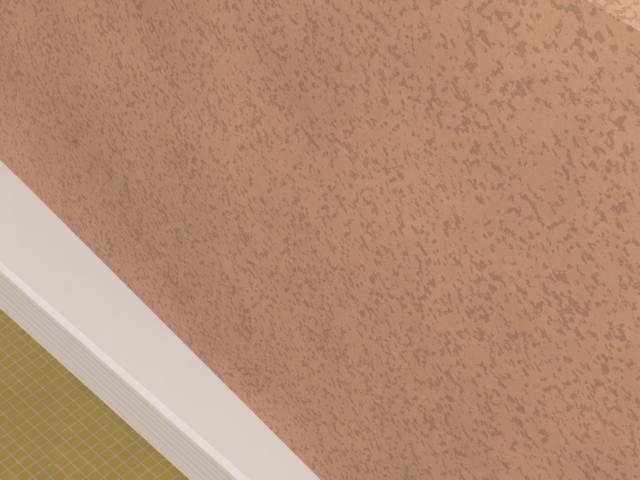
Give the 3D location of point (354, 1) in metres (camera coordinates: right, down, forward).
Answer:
(0.007, -0.051, 0.295)

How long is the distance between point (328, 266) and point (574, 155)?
11.4 centimetres

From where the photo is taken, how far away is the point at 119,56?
40.8 cm

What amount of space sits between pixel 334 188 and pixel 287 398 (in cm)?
10.6

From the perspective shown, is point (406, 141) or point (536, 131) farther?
point (406, 141)

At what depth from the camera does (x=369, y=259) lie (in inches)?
13.47

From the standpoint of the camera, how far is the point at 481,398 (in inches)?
12.97

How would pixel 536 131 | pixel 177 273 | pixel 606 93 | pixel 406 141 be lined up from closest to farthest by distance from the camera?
pixel 606 93
pixel 536 131
pixel 406 141
pixel 177 273

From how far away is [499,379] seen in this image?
1.046 ft

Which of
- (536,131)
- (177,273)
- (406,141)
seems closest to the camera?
(536,131)

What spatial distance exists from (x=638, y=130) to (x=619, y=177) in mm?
13

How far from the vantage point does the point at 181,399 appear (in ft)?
1.502

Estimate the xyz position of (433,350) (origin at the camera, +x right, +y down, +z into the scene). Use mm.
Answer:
(28, 27, 337)

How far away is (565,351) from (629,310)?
0.090 ft

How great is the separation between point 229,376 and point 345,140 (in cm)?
15.2

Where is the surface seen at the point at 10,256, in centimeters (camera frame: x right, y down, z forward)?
(-11.5, 0.6, 50.8)

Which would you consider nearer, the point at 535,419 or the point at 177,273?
the point at 535,419

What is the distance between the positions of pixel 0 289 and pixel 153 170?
4.69 inches

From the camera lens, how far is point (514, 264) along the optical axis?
292 mm

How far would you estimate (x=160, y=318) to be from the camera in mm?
483

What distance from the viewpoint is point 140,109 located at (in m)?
0.413

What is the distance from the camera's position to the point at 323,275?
36.7 centimetres

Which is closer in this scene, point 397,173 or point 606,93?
point 606,93
